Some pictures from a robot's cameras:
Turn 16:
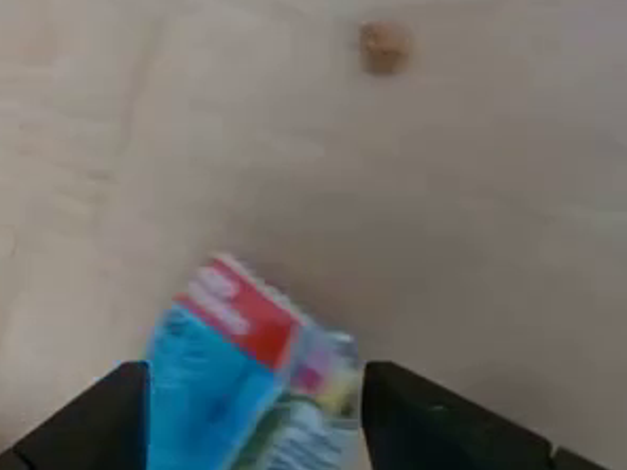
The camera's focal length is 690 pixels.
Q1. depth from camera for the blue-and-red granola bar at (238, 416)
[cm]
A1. It's about 11.3 centimetres away.

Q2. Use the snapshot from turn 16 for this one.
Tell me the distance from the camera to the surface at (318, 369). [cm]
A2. 11.7 centimetres.

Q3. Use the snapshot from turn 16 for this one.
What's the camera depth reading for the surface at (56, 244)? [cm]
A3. Roughly 12.7 centimetres.

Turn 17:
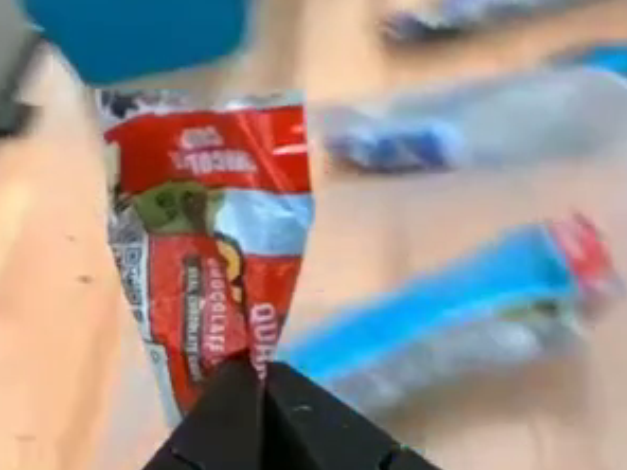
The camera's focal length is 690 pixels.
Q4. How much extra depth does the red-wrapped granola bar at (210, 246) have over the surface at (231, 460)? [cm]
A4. Estimated 3.1 centimetres.

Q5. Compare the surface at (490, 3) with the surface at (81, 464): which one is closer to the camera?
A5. Looks like the surface at (81, 464).

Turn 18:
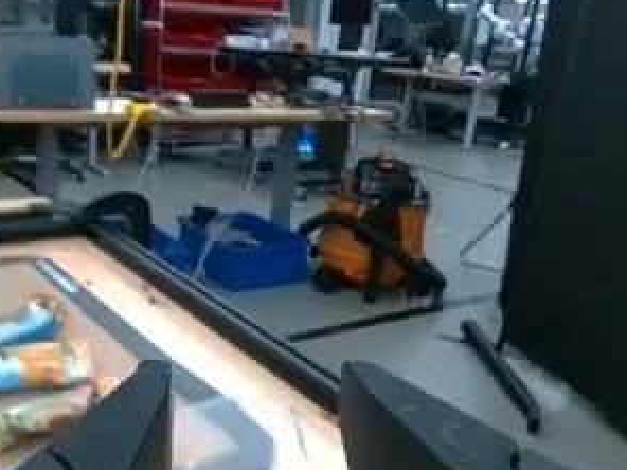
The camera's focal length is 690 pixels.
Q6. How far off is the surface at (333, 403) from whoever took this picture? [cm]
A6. Somewhere near 46.5 centimetres.

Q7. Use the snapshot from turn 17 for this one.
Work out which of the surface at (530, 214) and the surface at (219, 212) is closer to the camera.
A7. Going with the surface at (219, 212).

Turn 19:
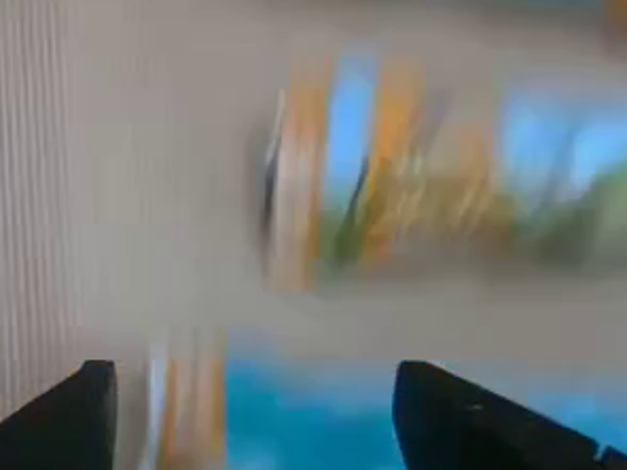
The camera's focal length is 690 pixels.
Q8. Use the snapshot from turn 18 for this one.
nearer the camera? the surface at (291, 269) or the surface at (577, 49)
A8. The surface at (577, 49) is closest.

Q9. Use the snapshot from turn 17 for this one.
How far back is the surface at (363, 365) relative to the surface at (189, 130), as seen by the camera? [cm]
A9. It's 10.1 centimetres farther away.

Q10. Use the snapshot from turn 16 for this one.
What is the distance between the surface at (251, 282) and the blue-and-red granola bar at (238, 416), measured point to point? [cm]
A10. I'd say 2.3 centimetres.

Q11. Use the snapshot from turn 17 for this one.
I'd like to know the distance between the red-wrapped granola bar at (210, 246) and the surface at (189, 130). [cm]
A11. That's roughly 1.7 centimetres.

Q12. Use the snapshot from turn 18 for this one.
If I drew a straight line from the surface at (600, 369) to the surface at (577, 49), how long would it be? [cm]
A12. roughly 101.3 centimetres

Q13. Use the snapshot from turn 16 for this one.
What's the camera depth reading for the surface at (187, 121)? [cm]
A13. Depth: 11.9 centimetres.

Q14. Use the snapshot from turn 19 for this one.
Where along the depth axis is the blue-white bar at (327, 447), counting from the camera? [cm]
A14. Roughly 13.5 centimetres from the viewpoint.

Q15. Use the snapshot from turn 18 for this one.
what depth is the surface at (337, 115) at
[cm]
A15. About 306.6 centimetres from the camera.

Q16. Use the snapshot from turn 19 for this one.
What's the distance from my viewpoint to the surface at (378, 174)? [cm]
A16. The depth is 14.4 centimetres.

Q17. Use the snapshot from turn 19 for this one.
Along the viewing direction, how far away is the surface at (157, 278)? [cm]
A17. I'd say 13.2 centimetres.

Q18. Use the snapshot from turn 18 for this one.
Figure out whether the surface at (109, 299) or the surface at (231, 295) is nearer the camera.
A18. The closer one is the surface at (109, 299).

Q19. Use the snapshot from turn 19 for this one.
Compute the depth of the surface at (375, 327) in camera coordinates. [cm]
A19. I'd estimate 14.7 centimetres.

